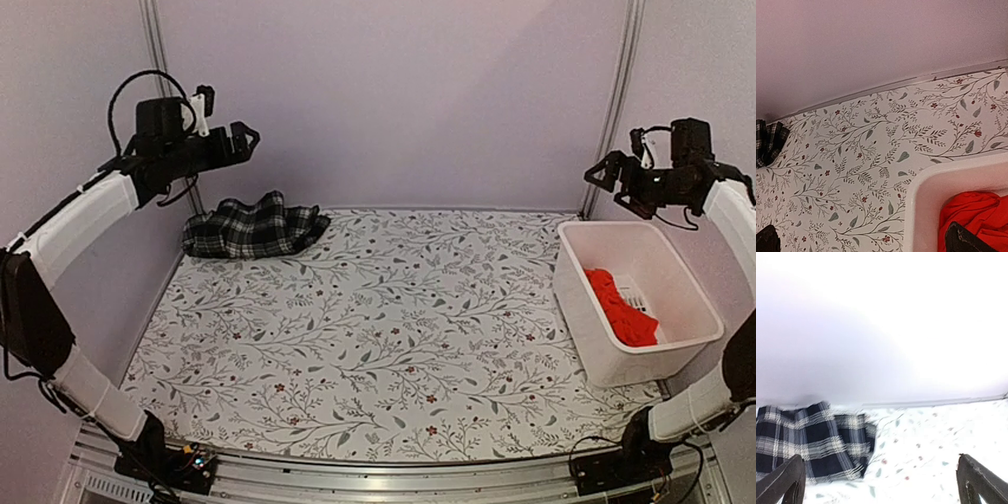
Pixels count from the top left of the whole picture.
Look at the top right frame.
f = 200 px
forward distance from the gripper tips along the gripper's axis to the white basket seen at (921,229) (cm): 8.4
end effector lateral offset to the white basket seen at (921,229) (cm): 7.7 to the right
